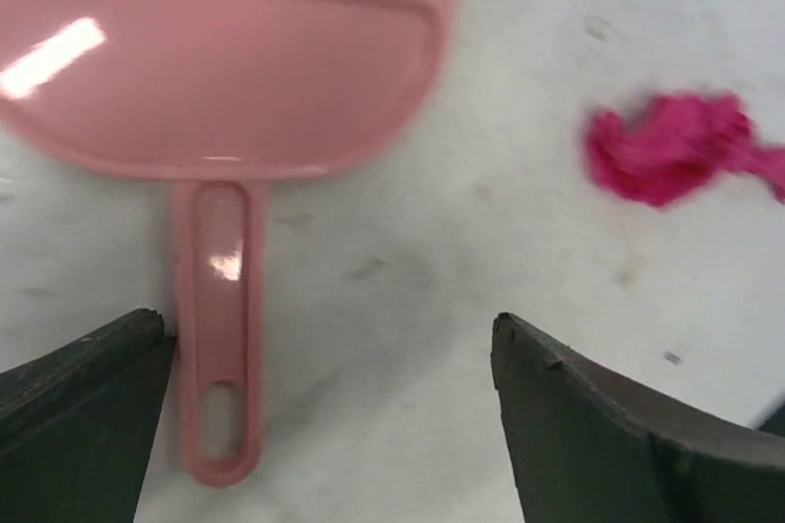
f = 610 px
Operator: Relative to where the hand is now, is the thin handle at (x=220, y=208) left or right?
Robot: It's left for the thin handle at (x=220, y=208).
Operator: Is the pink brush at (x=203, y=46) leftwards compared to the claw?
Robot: yes
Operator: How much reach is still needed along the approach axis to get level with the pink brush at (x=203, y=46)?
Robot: Around 4 cm forward.
